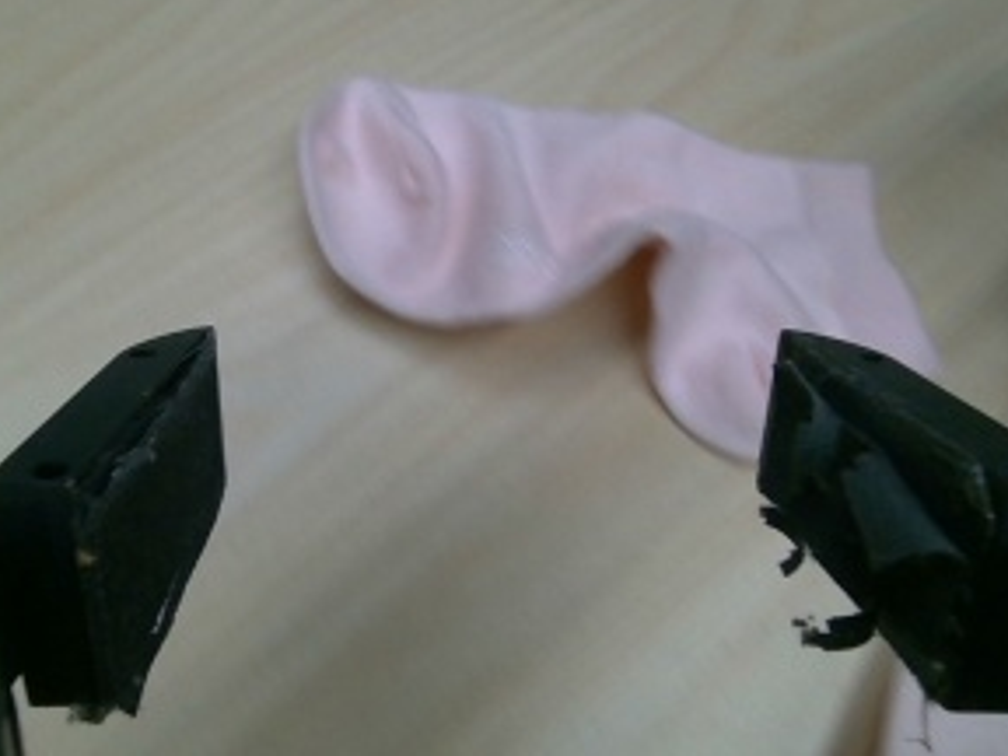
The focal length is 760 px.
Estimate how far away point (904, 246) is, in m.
0.217
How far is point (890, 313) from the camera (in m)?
0.207
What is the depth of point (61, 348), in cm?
18.5
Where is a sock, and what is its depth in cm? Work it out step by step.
Pixel: (484, 201)
Endpoints: (306, 189), (927, 344)
Size in pixels = sqrt((927 - 306)^2 + (344 - 189)^2) = 640 px
Actual size: about 17.4 cm
Depth = focal length * actual size / size in pixels = 760 * 17.4 / 640 = 20.7 cm
